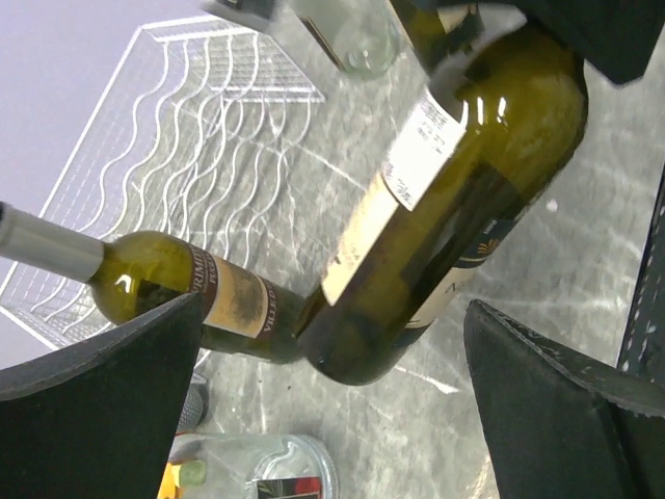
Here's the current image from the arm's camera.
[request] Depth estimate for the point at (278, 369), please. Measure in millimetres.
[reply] approx. 462 millimetres
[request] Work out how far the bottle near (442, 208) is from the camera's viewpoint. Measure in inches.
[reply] approx. 7.8 inches
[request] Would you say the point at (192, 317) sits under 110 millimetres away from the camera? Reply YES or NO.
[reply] NO
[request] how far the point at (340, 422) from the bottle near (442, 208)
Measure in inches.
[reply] approx. 10.8 inches
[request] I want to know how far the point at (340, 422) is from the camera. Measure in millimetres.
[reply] approx. 406 millimetres
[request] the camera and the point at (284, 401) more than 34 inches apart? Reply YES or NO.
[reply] NO
